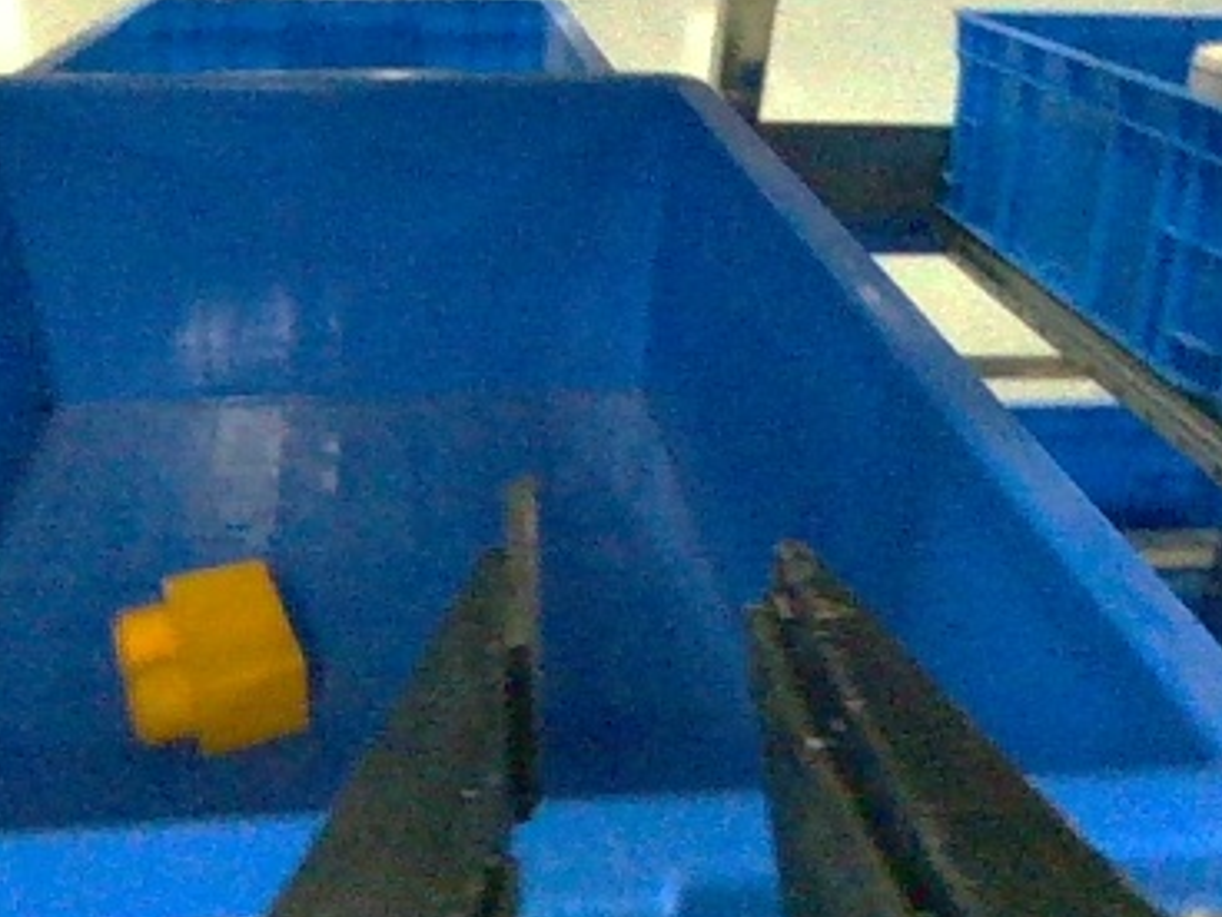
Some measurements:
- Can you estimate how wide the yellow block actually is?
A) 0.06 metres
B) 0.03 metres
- A) 0.06 metres
